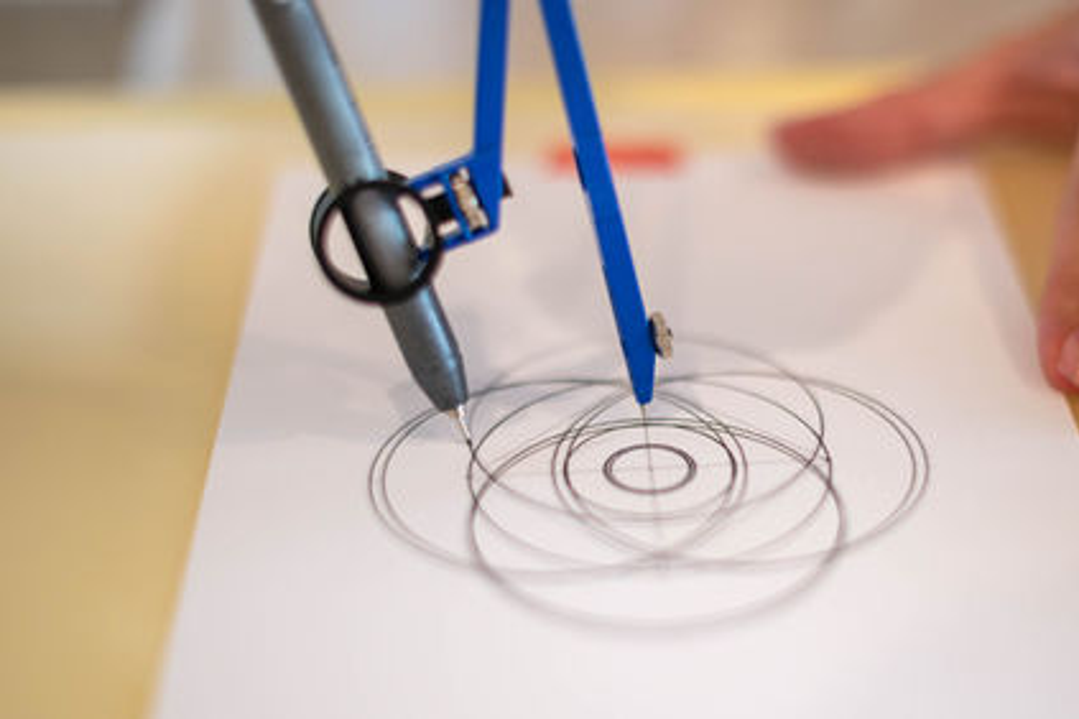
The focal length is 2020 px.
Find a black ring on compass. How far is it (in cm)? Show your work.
Pixel: (358, 240)
Edges: (325, 189), (414, 294)
Apparent span = √((414 − 325)² + (294 − 189)²) = 138 px
Physical span ≈ 2.4 cm
Depth = focal length × physical span / apparent span = 2020 × 2.4 / 138 = 35.1 cm
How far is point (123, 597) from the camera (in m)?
0.366
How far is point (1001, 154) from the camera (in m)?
0.483
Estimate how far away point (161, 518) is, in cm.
38.1
